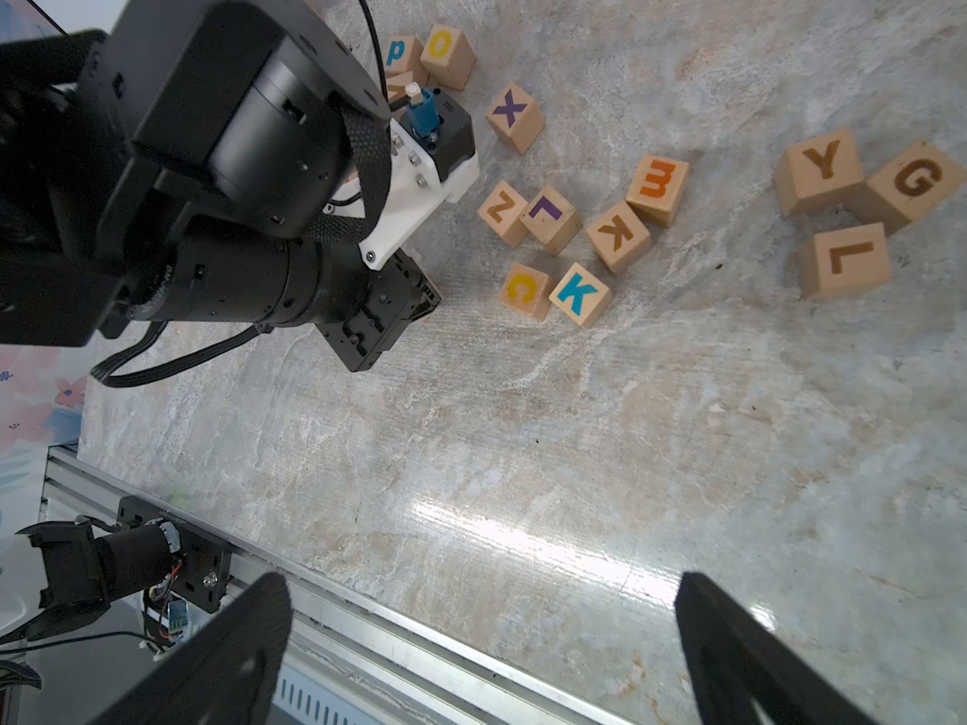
<question>How wide is the light-wood letter block at x=662, y=174, for grasping purposes in cm?</question>
<answer>Approx. 3.1 centimetres</answer>
<question>Width of the plain wooden cube at x=549, y=217 please. I need it in cm.</question>
<answer>Approx. 3.9 centimetres</answer>
<question>Along the viewing direction, how far away is the brown-lettered block at x=900, y=194 in cm?</question>
<answer>Approx. 21.0 centimetres</answer>
